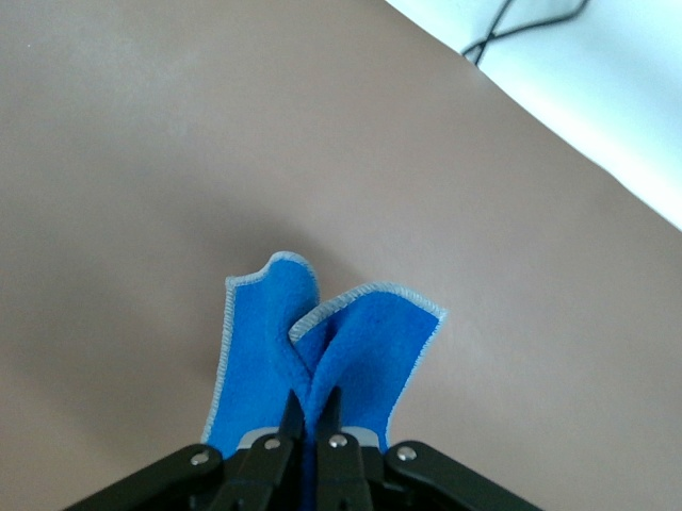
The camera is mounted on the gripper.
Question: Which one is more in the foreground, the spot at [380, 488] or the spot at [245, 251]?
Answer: the spot at [380, 488]

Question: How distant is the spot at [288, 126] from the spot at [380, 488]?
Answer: 40.3 centimetres

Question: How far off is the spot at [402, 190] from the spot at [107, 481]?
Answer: 44.2 centimetres

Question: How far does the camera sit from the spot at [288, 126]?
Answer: 44.8 centimetres

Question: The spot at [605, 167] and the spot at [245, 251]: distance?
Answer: 38.8 centimetres

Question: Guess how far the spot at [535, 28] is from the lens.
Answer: 43.6 centimetres

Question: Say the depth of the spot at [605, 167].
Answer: 42.6 centimetres

